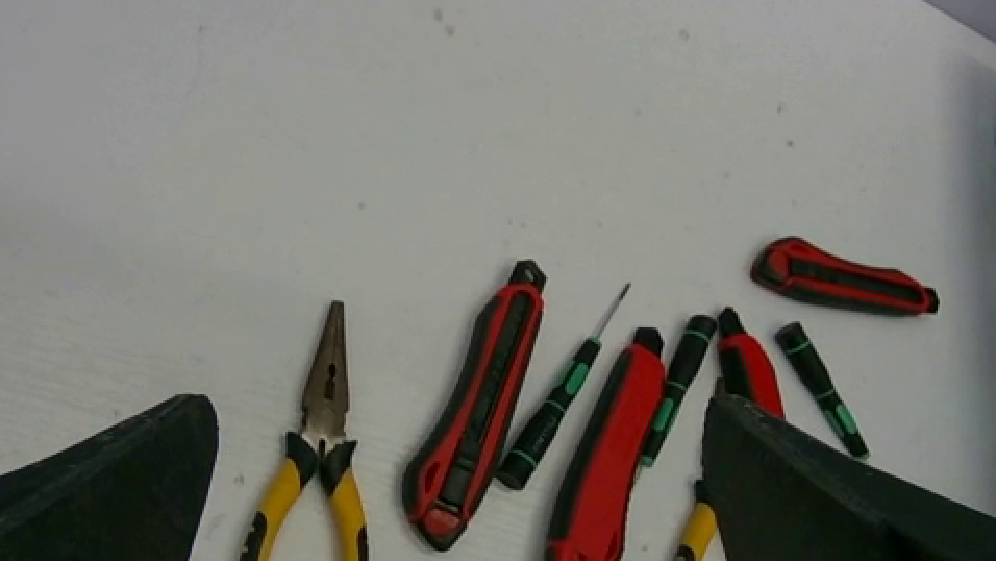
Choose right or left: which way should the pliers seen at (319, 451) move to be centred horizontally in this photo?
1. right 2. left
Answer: 1
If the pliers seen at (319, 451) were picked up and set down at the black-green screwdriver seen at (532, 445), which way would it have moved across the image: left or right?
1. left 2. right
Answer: 2
